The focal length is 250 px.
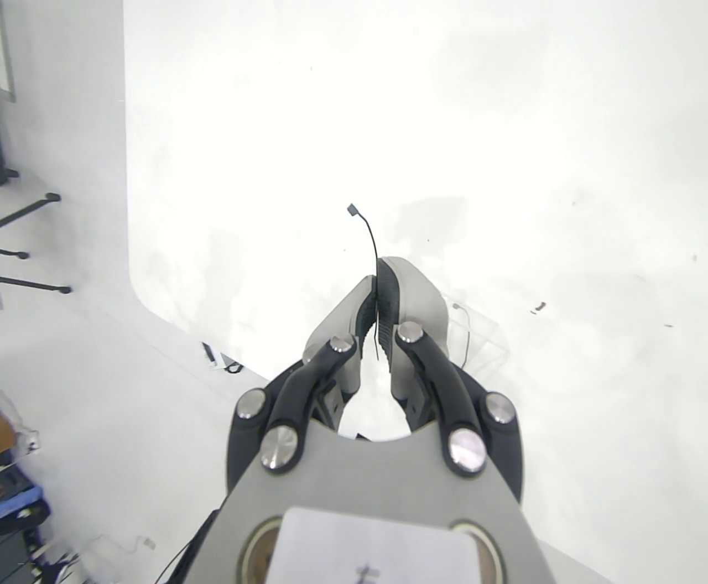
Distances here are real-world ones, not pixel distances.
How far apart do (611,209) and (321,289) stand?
0.776 feet

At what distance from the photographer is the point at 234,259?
282 millimetres

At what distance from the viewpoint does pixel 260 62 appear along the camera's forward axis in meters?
0.221

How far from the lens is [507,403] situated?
70 millimetres

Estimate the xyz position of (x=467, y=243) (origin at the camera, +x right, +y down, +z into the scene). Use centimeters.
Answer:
(7.4, -2.4, 19.7)

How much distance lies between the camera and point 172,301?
33.3 centimetres

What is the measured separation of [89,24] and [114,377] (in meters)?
2.121

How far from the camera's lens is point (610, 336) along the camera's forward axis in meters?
0.179

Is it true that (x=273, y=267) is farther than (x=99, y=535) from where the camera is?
No

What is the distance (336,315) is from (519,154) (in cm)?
17.1

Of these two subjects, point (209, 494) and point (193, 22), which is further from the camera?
point (209, 494)

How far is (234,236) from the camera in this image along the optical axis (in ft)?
0.901

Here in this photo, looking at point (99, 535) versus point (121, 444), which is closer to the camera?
point (121, 444)

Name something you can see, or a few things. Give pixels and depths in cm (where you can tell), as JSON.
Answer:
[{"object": "clear wrapper", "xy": [478, 332]}, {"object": "zip tie", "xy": [353, 210]}, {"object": "bench", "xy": [498, 138], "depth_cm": 17.5}]

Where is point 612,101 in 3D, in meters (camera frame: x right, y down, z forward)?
(0.146, -0.106, 0.152)

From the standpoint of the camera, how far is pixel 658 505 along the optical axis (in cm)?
19.2

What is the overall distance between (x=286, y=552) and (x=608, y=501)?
30.1cm

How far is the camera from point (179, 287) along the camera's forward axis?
323 mm
